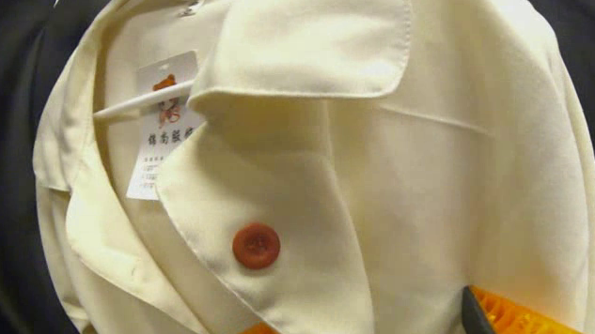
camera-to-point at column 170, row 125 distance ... 6.9 inches.
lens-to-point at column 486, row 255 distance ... 4.2 inches.
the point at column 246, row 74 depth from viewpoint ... 4.1 inches.
